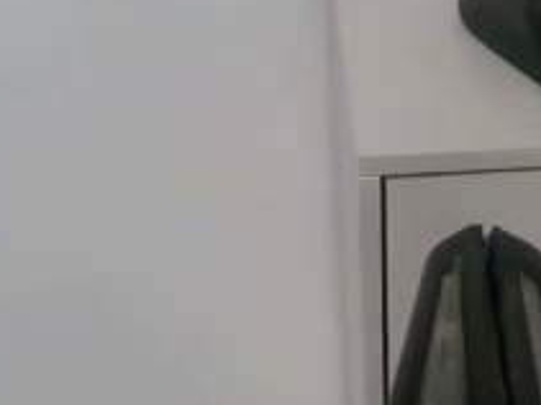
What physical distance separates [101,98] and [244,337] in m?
0.21

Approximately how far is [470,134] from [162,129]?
1.024 ft

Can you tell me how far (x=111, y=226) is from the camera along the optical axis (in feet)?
2.03

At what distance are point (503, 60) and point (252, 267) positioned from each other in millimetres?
318

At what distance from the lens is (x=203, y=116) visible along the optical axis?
0.57 meters

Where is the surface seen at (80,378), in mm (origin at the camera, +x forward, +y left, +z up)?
(689, 149, -141)

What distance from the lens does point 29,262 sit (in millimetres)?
633

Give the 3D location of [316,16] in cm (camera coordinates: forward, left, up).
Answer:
(53.8, -3.1, 11.5)

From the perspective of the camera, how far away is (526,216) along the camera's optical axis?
31.3 cm

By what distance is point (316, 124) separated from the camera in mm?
573

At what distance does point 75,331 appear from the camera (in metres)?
0.67

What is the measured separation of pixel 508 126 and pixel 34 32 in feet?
1.12

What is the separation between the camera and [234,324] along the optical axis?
26.02 inches

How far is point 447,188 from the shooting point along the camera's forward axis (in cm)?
30.5

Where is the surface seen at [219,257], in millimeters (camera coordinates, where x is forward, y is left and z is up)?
(629, 36, -41)

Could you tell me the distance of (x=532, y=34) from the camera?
334 mm
